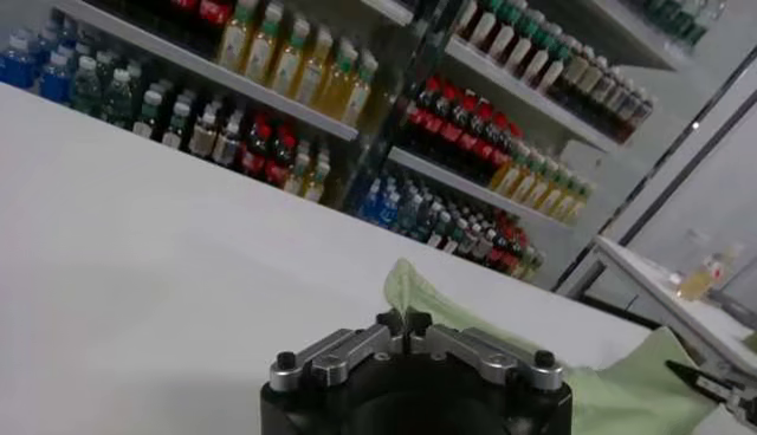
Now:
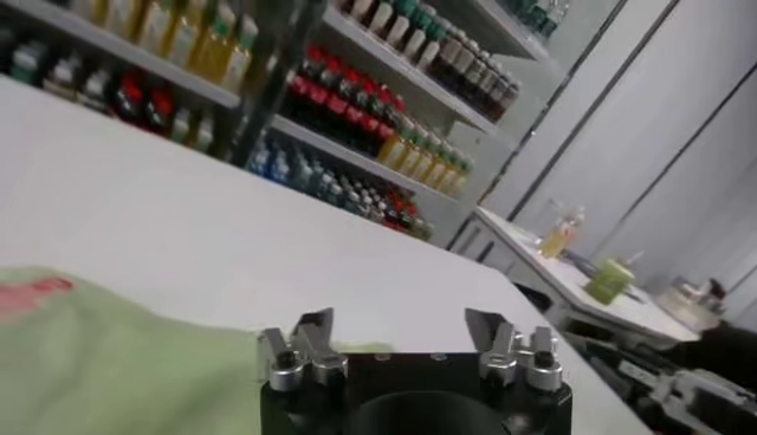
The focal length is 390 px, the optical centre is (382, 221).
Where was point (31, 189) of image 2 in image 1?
[240, 291]
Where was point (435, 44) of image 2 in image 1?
[559, 64]
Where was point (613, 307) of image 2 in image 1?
out of view
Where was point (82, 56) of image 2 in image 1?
[222, 98]
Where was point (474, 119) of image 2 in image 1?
[597, 141]
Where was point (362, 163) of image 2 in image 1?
[473, 191]
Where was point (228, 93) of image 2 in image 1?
[347, 127]
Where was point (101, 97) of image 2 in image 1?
[237, 136]
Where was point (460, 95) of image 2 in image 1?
[584, 116]
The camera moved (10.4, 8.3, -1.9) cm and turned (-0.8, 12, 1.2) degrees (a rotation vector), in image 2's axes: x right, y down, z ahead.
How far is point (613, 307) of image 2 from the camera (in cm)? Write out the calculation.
Match in image 1: out of view, so can't triangulate
Depth by eye ≈ 133.3 cm
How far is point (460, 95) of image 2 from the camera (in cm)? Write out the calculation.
Match in image 1: (584, 116)
Lens distortion: small
Without the rotation = (584, 116) rotated by (0.8, -12, -1.2) degrees = (488, 116)
Disparity in x = 488 - 460 = 28 px
Pixels from centre = 488 - 382 = 106 px
Depth = (focal length * move right - pixels from centre * move ahead) / disparity = (390 * 10.4 - 106 * (-1.9)) / 28 = (4056 - (-201.4)) / 28 = 4257.4 / 28 = 152.0 cm
